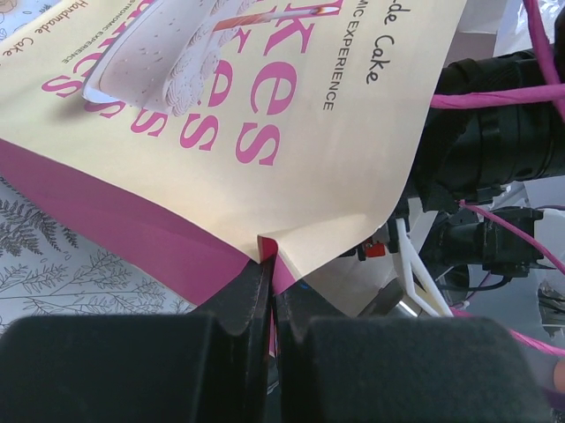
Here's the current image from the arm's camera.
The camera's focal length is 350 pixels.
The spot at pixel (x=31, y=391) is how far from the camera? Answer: 29 millimetres.
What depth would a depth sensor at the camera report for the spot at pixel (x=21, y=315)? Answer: 266 millimetres.
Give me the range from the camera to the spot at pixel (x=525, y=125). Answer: 150 millimetres.
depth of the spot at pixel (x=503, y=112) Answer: 152 millimetres.
